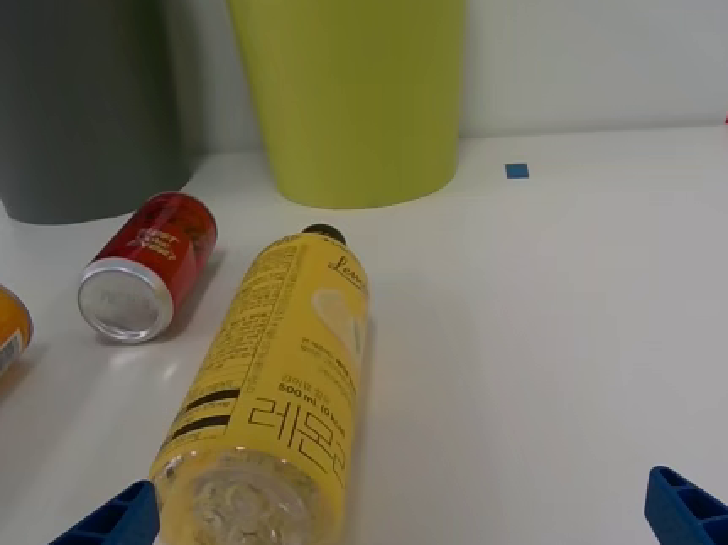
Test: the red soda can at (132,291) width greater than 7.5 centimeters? no
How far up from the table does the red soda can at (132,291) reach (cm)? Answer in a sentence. The red soda can at (132,291) stands 5.1 centimeters high.
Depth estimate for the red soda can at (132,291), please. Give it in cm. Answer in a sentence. The distance from the camera to the red soda can at (132,291) is 35.3 centimeters.
